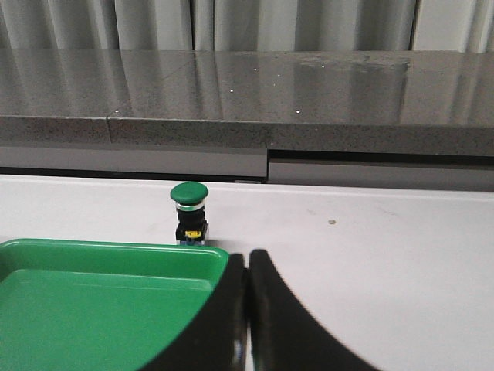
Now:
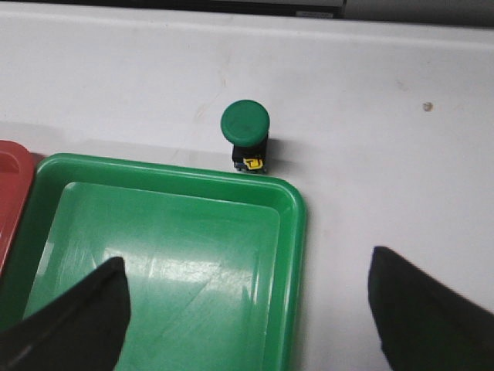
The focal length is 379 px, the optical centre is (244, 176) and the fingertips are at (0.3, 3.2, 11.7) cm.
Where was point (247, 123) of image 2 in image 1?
[190, 190]
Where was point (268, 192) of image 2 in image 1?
[203, 261]
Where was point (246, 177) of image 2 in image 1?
[184, 247]
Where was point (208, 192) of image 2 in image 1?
[148, 266]
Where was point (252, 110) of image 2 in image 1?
[195, 186]
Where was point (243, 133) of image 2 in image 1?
[186, 194]
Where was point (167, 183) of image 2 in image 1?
[111, 259]
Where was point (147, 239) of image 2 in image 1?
[78, 307]
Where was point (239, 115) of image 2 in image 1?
[185, 187]
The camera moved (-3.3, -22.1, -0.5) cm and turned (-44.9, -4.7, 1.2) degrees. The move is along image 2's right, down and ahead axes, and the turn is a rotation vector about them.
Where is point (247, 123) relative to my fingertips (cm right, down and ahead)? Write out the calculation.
Match in image 1: (190, 190)
Lens distortion: small
Corrected for the turn = (190, 190) rotated by (44.9, 4.7, -1.2) degrees = (206, -172)
Parallax in y = -172 - 123 = -295 px
Pixels from centre = -172 - 176 = -348 px
Depth = (focal length · move down - pixels from centre · move ahead) / parallax = (379 · (-22.1) - (-348) · (-0.5)) / (-295) = (-8375.9 - 174) / (-295) = -8549.9 / (-295) = 29.0 cm
Right of the camera = (x - centre x) · depth / focal length = (247 - 244) · 29.0 / 379 = 0.2 cm
Down from the camera = (y - centre y) · depth / focal length = (123 - 176) · 29.0 / 379 = -4.1 cm
Offset = (right, down, depth) - fingertips = (0.2, -4.1, 29.0) - (0.3, 3.2, 11.7) = (-0.1, -7.3, 17.3) cm
If I closed now, would that point be between the fingertips? no
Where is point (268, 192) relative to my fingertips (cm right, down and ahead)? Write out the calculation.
Match in image 1: (203, 261)
Lens distortion: small
Corrected for the turn = (203, 261) rotated by (44.9, 4.7, -1.2) degrees = (231, -62)
Parallax in y = -62 - 192 = -254 px
Pixels from centre = -62 - 176 = -238 px
Depth = (focal length · move down - pixels from centre · move ahead) / parallax = (379 · (-22.1) - (-238) · (-0.5)) / (-254) = (-8375.9 - 119) / (-254) = -8494.9 / (-254) = 33.4 cm
Right of the camera = (x - centre x) · depth / focal length = (268 - 244) · 33.4 / 379 = 2.1 cm
Down from the camera = (y - centre y) · depth / focal length = (192 - 176) · 33.4 / 379 = 1.4 cm
Offset = (right, down, depth) - fingertips = (2.1, 1.4, 33.4) - (0.3, 3.2, 11.7) = (1.8, -1.8, 21.7) cm
If I closed now, would that point be between the fingertips? no
